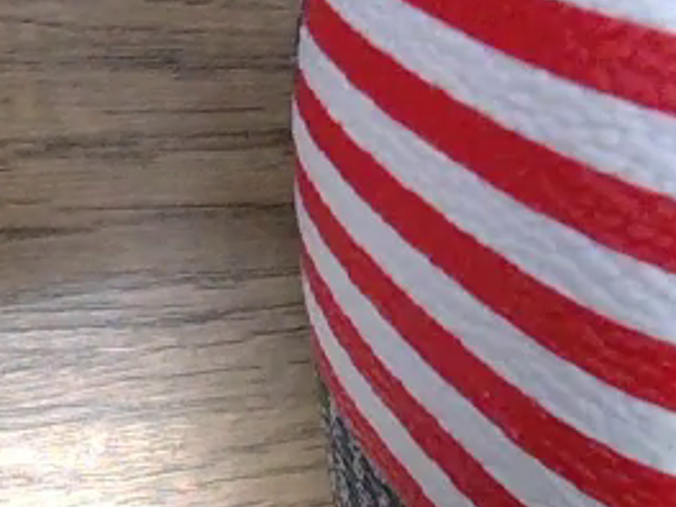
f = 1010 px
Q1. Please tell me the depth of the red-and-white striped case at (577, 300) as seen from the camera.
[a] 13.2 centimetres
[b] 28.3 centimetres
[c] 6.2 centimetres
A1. c

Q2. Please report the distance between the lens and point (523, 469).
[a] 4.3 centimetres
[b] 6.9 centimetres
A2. b

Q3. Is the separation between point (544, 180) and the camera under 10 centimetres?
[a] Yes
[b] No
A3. a

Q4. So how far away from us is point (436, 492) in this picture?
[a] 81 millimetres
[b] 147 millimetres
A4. a

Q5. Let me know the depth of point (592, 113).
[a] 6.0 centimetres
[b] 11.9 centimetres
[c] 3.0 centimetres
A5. a

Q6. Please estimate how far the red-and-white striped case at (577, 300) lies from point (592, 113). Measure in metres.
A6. 0.011 metres

